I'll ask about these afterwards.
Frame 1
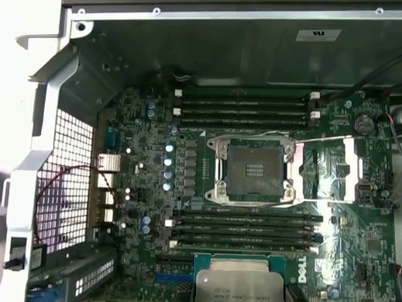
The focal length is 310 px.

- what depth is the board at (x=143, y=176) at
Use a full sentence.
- In camera coordinates, the board at (x=143, y=176) has a depth of 12.9 in.
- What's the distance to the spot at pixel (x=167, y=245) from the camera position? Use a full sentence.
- From where the picture was taken, the spot at pixel (x=167, y=245) is about 12.5 in away.
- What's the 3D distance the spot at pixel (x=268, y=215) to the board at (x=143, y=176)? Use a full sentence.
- The distance from the spot at pixel (x=268, y=215) to the board at (x=143, y=176) is 5.4 in.
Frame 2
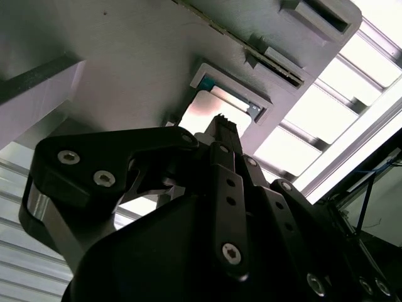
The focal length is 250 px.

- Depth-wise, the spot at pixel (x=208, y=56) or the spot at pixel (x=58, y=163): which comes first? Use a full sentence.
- Weighing the spot at pixel (x=208, y=56) against the spot at pixel (x=58, y=163) for camera distance, the nearer is the spot at pixel (x=58, y=163).
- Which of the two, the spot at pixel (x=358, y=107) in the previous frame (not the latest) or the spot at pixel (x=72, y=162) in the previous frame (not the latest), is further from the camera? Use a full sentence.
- Of the spot at pixel (x=358, y=107) in the previous frame (not the latest) and the spot at pixel (x=72, y=162) in the previous frame (not the latest), the more distant from the viewpoint is the spot at pixel (x=358, y=107) in the previous frame (not the latest).
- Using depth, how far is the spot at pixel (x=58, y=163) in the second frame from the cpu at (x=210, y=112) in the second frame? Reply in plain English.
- Straight-line distance, the spot at pixel (x=58, y=163) in the second frame to the cpu at (x=210, y=112) in the second frame: 4.4 in.
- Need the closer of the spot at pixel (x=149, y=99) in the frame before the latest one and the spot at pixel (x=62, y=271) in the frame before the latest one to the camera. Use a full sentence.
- Between the spot at pixel (x=149, y=99) in the frame before the latest one and the spot at pixel (x=62, y=271) in the frame before the latest one, the one more in the foreground is the spot at pixel (x=62, y=271) in the frame before the latest one.
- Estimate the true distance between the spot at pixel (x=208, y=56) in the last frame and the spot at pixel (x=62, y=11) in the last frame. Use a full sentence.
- Between the spot at pixel (x=208, y=56) in the last frame and the spot at pixel (x=62, y=11) in the last frame, the distance is 3.7 in.
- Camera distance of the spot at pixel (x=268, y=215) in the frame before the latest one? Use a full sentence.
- The depth of the spot at pixel (x=268, y=215) in the frame before the latest one is 12.4 in.
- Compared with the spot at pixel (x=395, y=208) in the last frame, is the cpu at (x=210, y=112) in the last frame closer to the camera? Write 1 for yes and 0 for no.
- 1
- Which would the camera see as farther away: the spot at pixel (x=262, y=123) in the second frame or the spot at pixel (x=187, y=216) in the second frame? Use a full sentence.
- Of the two, the spot at pixel (x=262, y=123) in the second frame and the spot at pixel (x=187, y=216) in the second frame, the farther is the spot at pixel (x=262, y=123) in the second frame.
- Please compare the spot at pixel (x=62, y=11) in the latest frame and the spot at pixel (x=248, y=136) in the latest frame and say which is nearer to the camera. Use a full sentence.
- Weighing the spot at pixel (x=62, y=11) in the latest frame against the spot at pixel (x=248, y=136) in the latest frame for camera distance, the nearer is the spot at pixel (x=62, y=11) in the latest frame.
